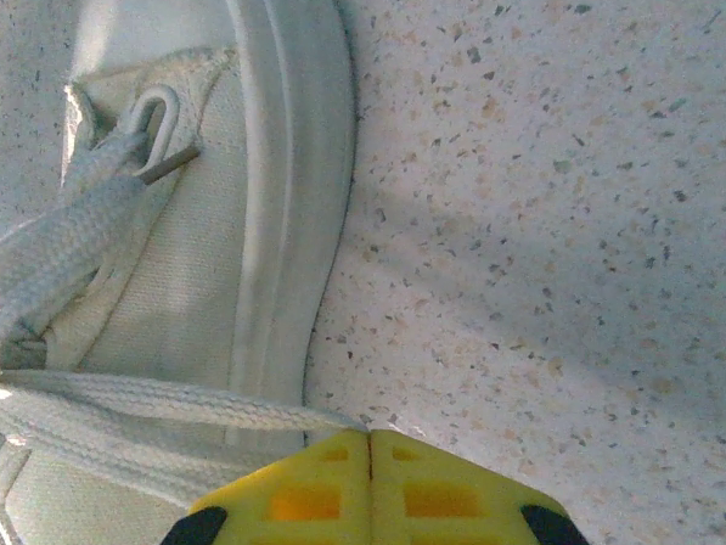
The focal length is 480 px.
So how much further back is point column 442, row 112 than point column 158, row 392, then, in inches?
1.5 inches

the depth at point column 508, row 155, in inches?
5.1 inches

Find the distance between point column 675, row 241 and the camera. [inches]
4.4 inches

